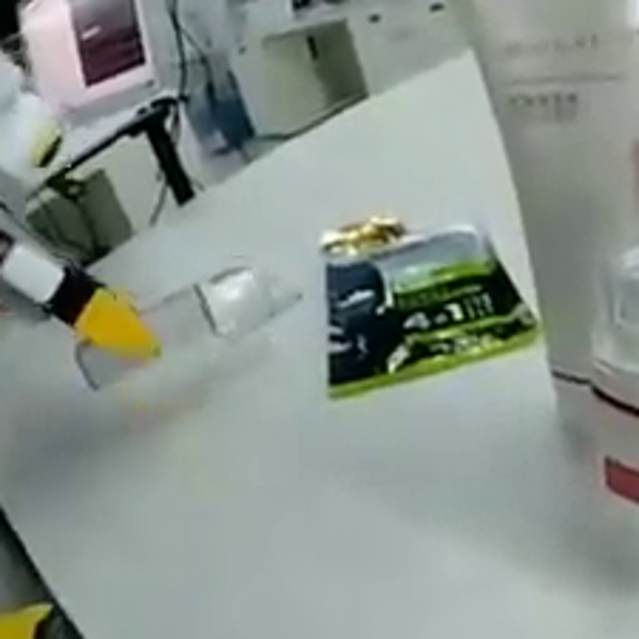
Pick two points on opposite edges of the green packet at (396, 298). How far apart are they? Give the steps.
Actual size ≈ 11.3 cm
Endpoints: (331, 316), (504, 271)
Size in pixels = √((504 - 331)² + (316 - 271)²) = 179 px
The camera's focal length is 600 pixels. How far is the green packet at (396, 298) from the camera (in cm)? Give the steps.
Depth = focal length · actual size / size in pixels = 600 · 11.3 / 179 = 37.9 cm
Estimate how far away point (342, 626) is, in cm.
21.1
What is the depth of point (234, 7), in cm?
339.1
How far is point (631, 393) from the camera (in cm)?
14.5
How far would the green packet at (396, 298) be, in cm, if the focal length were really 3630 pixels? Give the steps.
Depth = focal length · actual size / size in pixels = 3630 · 11.3 / 179 = 229.2 cm
